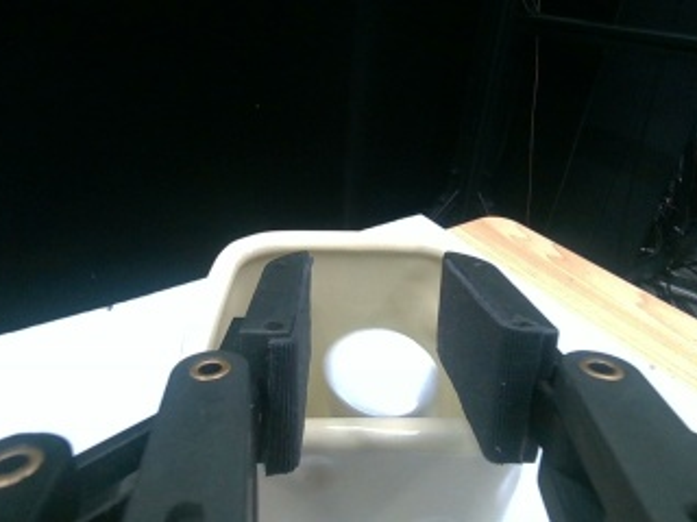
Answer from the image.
Q1. Of the cream container at [332, 240] and the surface at [556, 403], which is a longer way from the camera?
A1. The cream container at [332, 240]

Q2. Quick one: depth of the surface at [508, 392]? Answer in cm.
A2. Around 7.6 centimetres

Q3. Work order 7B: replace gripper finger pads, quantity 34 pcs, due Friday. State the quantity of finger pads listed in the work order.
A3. 34 pcs

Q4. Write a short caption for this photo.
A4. A black robotic gripper is poised over a cream container with a round white object inside.

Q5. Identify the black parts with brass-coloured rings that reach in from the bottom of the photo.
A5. They are the fingers and linkages of a gripper.

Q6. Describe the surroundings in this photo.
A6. The scene shows a white surface with a light wood-grain surface beside it, against a very dark background.

